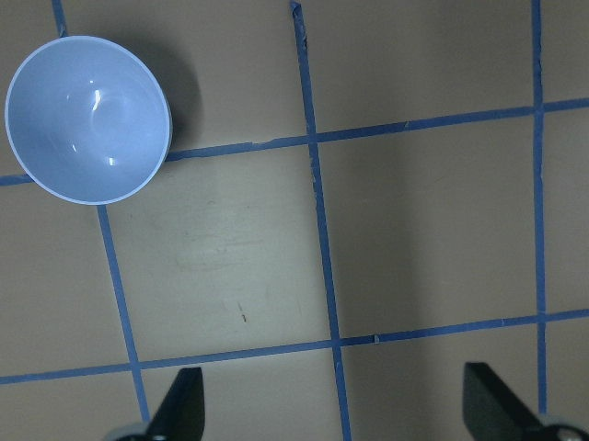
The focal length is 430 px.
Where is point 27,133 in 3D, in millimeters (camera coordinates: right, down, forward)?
(-254, -84, 401)

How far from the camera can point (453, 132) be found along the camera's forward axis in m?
0.456

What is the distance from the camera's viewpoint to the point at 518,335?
501mm

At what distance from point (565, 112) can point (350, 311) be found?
1.035 feet

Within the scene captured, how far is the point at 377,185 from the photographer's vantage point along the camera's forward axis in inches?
18.38

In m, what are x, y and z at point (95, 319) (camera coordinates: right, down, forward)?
(-0.235, 0.113, 0.497)

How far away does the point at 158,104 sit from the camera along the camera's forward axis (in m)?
0.419

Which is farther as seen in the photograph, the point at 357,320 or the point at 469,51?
the point at 357,320

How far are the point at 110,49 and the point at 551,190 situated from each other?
46.8 centimetres

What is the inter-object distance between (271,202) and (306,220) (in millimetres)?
42

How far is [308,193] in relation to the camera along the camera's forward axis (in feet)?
1.538

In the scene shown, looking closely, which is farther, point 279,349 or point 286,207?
point 279,349

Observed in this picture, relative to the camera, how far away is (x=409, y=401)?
518 mm

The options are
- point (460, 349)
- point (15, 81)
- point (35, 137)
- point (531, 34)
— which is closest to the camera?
point (15, 81)

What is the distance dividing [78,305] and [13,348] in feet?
0.327

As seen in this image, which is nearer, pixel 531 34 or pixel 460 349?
pixel 531 34

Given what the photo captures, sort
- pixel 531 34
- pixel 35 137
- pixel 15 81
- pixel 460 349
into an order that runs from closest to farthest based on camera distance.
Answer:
pixel 15 81 → pixel 35 137 → pixel 531 34 → pixel 460 349

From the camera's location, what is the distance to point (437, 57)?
44.1 centimetres

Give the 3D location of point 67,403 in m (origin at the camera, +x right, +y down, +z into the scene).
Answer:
(-0.279, 0.222, 0.518)

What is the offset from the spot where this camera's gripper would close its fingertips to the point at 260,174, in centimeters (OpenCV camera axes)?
(-5.2, -11.0, 30.4)

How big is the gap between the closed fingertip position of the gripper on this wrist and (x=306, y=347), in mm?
356

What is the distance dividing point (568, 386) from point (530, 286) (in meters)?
0.140

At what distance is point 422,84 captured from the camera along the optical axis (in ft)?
1.465

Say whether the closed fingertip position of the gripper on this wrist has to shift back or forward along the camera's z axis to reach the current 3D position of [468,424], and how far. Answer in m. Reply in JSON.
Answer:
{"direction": "back", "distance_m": 0.019}

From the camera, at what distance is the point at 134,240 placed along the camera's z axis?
0.479m

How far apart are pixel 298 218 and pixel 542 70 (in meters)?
0.297

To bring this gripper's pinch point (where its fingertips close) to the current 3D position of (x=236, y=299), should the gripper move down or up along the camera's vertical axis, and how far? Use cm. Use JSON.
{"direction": "down", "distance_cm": 3.1}
